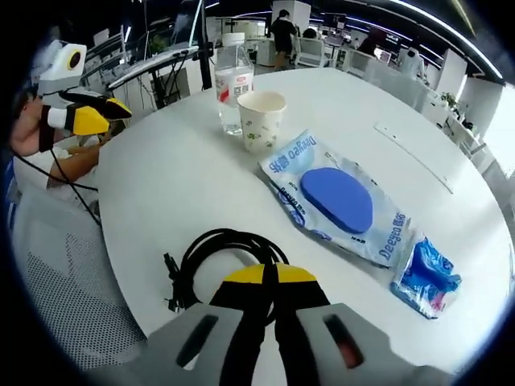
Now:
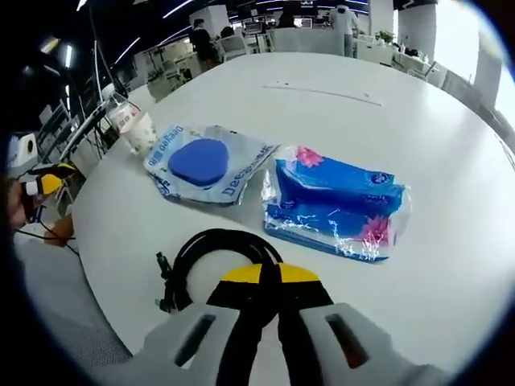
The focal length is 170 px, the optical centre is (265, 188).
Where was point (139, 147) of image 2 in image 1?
[257, 136]
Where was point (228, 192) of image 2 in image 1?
[385, 255]
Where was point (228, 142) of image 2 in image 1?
[370, 191]
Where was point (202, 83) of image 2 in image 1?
[300, 82]
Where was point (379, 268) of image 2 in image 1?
[429, 323]
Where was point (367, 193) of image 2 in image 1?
[447, 278]
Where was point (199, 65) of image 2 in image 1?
[268, 52]
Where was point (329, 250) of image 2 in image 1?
[416, 308]
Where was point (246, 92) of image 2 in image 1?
[360, 126]
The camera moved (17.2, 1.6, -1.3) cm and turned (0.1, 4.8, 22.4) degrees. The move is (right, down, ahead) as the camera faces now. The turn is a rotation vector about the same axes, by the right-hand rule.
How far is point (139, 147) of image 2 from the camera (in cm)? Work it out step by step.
Same point in image 1: (257, 136)
Lens distortion: too large to triangulate
Estimated depth ~ 23.8 cm
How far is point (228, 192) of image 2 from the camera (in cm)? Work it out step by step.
Same point in image 1: (385, 255)
Lens distortion: too large to triangulate
Estimated depth ~ 16.8 cm
